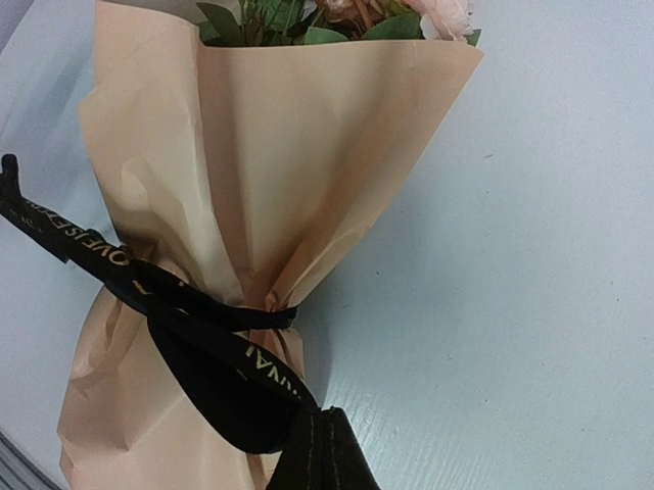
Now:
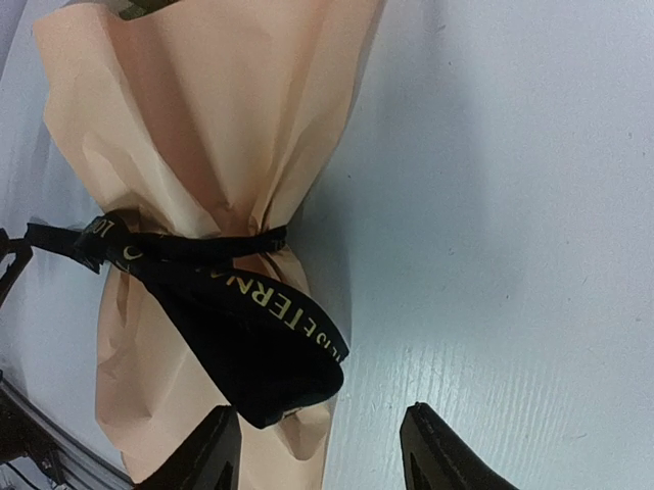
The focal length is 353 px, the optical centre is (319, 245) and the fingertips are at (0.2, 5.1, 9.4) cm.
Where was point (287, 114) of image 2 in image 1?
[330, 203]
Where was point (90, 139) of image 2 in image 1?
[136, 164]
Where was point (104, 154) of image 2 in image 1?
[146, 185]
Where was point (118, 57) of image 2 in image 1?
[199, 96]
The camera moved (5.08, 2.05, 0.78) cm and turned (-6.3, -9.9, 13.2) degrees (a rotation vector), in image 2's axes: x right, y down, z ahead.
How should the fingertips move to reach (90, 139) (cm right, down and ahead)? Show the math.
Match in image 1: (136, 164)
Lens distortion: too large to triangulate
Depth by eye: about 14.9 cm
Right of the camera: about -11.8 cm
Down from the camera: about -5.5 cm
From the fingertips = (right, down, depth) - fingertips = (-11.8, -5.5, 14.9) - (0.2, 5.1, 9.4) = (-12.0, -10.6, 5.5) cm
Between the fingers? no
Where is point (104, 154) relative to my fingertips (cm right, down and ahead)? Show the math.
Match in image 1: (146, 185)
Lens distortion: too large to triangulate
Depth by eye: about 15.3 cm
Right of the camera: about -11.0 cm
Down from the camera: about -4.7 cm
From the fingertips = (right, down, depth) - fingertips = (-11.0, -4.7, 15.3) - (0.2, 5.1, 9.4) = (-11.2, -9.8, 5.9) cm
Between the fingers? no
